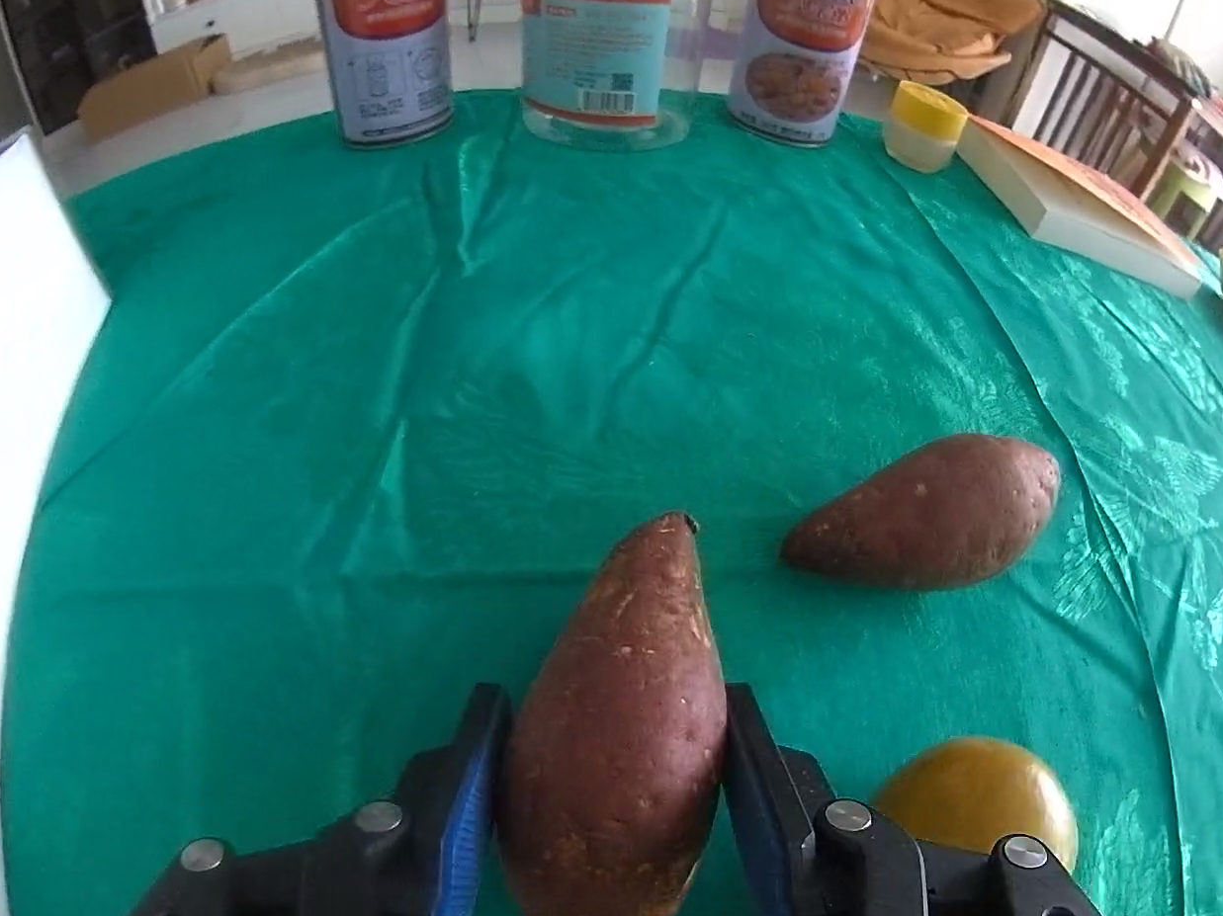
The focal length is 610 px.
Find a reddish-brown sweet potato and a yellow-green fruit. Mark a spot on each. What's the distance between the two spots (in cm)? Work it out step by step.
Reddish-brown sweet potato: pixel (621, 749), depth ≈ 9.2 cm
Yellow-green fruit: pixel (977, 802), depth ≈ 8.9 cm
Difference across the image ≈ 6.7 cm
Depth difference = 9.2 - 8.9 = 0.3 cm
Distance = √(difference across the image² + depth difference²) = √(6.7² + 0.3²) = 6.7 cm
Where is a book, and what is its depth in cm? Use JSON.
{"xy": [1082, 206], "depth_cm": 25.5}
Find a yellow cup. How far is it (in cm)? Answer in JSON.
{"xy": [923, 125], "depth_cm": 25.5}
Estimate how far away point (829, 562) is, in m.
0.140
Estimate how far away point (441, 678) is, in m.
0.134
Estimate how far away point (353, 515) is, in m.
0.151
